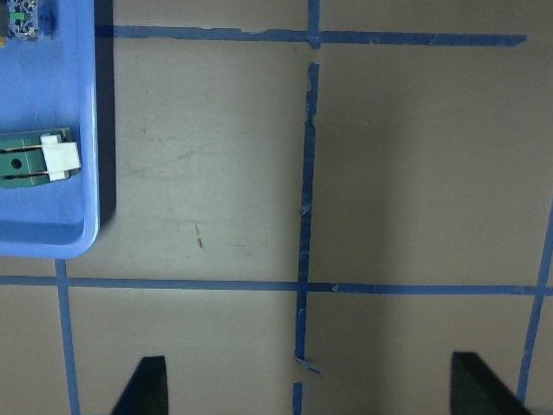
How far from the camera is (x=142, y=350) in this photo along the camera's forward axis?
487mm

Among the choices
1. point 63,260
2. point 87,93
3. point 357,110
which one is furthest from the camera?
point 63,260

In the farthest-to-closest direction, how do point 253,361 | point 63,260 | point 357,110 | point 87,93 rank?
point 253,361, point 63,260, point 357,110, point 87,93

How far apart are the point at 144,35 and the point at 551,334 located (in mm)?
498

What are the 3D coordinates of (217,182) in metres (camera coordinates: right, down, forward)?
(-0.055, -0.023, 0.437)

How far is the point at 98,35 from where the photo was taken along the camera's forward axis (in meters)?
0.396

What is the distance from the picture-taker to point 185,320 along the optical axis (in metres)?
0.478

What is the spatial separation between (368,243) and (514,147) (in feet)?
0.527

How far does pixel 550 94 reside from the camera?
41.9 centimetres

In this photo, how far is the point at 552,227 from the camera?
1.494ft

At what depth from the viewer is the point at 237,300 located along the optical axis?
1.548ft

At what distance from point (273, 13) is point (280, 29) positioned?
0.014 m

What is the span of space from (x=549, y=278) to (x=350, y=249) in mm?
204

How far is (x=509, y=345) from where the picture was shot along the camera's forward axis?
0.492 m

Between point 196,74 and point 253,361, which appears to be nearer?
point 196,74

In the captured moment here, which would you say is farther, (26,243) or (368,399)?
(368,399)

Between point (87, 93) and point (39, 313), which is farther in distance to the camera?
point (39, 313)

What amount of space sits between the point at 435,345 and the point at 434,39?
11.97 inches

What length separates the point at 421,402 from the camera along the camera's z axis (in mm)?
511

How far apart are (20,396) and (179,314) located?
0.203m

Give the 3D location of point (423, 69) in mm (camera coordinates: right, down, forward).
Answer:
(130, -122, 411)

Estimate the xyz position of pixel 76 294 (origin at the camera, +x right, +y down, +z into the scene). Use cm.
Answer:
(-20.1, 8.7, 46.7)

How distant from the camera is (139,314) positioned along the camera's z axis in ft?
1.558
